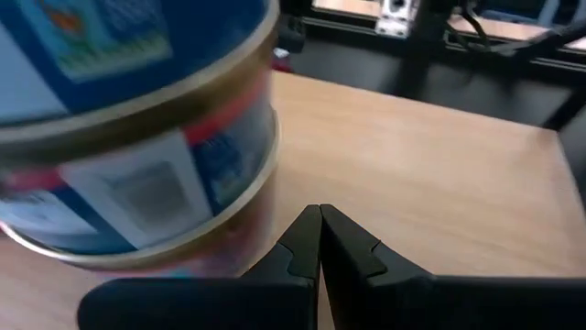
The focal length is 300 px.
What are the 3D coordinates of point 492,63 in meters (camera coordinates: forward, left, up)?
(0.471, -0.317, 0.167)

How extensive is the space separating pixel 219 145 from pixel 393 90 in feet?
1.366

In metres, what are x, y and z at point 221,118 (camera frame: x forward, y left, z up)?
(0.062, 0.016, 0.010)

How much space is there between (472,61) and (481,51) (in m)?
0.018

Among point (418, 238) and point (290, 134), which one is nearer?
point (418, 238)

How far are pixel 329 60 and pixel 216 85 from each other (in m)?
0.459

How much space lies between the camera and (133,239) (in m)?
0.070

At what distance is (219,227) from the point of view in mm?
80

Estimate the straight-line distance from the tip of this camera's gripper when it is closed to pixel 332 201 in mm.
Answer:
21

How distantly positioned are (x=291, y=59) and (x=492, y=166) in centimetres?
39.9

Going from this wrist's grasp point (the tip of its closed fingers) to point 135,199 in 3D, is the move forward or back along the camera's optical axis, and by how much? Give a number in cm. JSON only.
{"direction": "back", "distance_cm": 4.8}

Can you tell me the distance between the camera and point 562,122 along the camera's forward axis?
394 millimetres

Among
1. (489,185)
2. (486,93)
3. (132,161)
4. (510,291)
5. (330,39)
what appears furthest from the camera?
(330,39)

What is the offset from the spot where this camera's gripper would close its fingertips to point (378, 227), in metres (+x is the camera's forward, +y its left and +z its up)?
(0.012, -0.024, -0.006)

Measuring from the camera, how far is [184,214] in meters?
0.072

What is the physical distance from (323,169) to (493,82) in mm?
444

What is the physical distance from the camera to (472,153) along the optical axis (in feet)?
0.487

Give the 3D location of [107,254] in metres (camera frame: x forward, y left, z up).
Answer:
(0.072, 0.046, -0.021)

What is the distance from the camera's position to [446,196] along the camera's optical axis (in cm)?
13.2

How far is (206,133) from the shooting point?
0.201 feet

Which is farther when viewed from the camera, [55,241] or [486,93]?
[486,93]

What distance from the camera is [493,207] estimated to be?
128mm

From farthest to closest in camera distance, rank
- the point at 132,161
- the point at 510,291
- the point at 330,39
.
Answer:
the point at 330,39 → the point at 132,161 → the point at 510,291

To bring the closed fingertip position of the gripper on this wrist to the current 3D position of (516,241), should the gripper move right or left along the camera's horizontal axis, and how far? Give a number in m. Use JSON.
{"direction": "right", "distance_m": 0.078}

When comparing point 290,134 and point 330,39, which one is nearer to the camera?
point 290,134

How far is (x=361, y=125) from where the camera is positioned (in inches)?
6.35

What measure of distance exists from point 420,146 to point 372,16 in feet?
1.593
